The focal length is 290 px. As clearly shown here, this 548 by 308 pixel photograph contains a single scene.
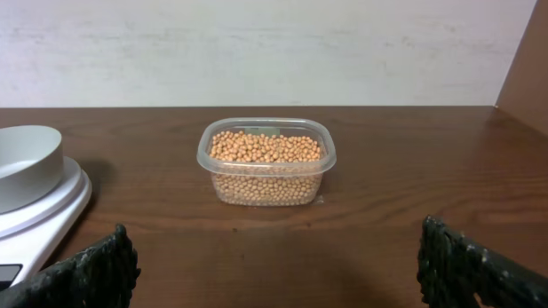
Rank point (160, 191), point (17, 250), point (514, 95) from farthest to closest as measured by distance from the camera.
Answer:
1. point (514, 95)
2. point (160, 191)
3. point (17, 250)

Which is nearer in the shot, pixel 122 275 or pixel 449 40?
pixel 122 275

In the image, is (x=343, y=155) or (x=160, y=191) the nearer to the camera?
(x=160, y=191)

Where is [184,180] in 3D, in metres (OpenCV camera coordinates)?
(-0.121, 0.036, 0.388)

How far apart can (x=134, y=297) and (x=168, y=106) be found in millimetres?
418

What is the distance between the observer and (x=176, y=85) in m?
0.566

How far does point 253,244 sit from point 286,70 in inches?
14.84

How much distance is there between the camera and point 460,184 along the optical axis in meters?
0.399

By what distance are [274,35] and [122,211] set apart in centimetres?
39.3

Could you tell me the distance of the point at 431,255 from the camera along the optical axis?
0.275 ft

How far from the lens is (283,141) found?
1.267ft

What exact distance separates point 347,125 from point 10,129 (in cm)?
49.4

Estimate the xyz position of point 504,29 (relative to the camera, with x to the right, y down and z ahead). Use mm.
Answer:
(451, -244, 564)

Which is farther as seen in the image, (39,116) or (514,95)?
(514,95)

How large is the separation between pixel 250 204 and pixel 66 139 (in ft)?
1.162

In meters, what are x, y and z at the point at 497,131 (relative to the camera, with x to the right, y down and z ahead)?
(0.422, -0.044, 0.544)

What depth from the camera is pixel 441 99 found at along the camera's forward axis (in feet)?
2.079

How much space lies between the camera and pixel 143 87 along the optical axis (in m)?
0.562

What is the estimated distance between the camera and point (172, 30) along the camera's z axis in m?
0.513

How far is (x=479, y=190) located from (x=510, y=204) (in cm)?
3.5

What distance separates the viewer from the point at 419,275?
0.091m

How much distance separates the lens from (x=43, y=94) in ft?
1.815

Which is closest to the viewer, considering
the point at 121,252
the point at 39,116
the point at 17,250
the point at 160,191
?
the point at 121,252
